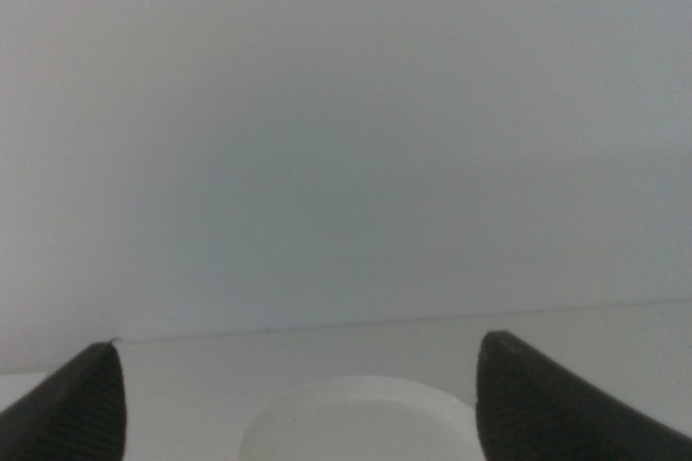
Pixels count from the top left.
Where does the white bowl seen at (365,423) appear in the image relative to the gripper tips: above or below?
below
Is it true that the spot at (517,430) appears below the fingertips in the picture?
yes
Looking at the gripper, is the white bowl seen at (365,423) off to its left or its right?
right
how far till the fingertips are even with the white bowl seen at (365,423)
28.0 cm
